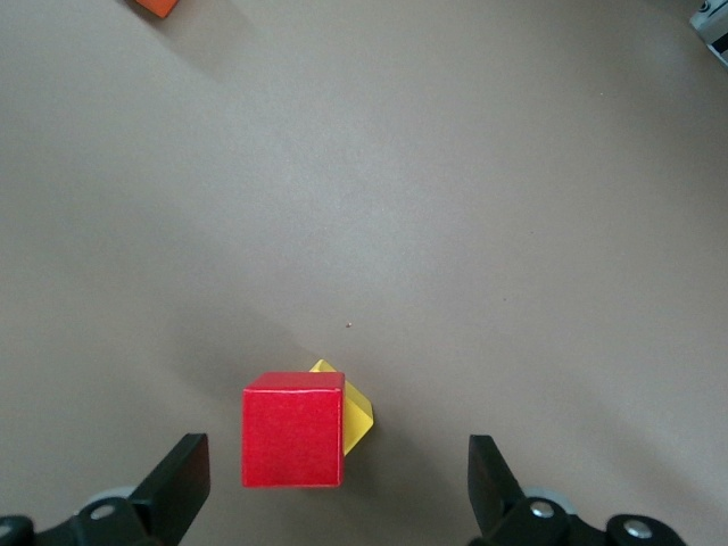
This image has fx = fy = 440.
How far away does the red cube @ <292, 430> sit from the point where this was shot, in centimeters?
21.3 cm
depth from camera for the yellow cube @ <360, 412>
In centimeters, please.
26.7 cm
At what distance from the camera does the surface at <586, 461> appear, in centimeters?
32.1 cm
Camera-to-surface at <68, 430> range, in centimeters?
31.0 cm
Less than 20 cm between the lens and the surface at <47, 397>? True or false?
false
